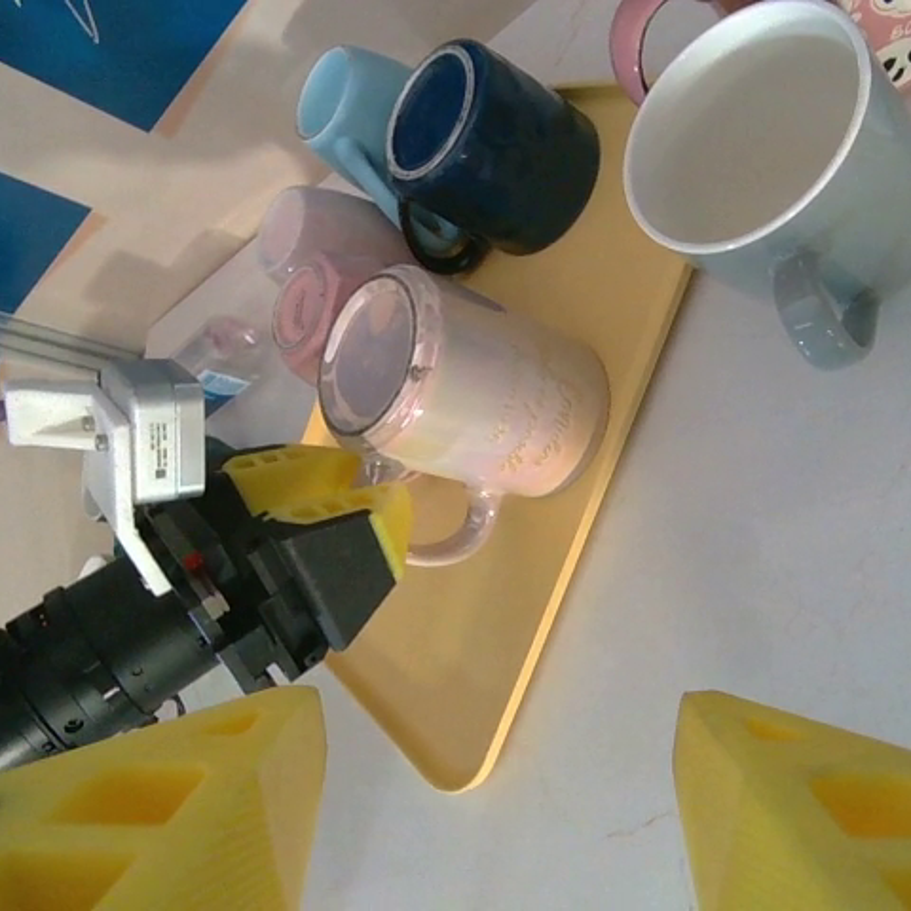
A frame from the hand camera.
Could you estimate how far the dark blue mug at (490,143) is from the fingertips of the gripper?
~0.326 metres
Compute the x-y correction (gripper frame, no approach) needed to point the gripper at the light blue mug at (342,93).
left 0.087 metres, up 0.067 metres
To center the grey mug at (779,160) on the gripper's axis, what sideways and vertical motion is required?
right 0.086 metres, up 0.051 metres
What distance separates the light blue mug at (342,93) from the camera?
~0.411 metres
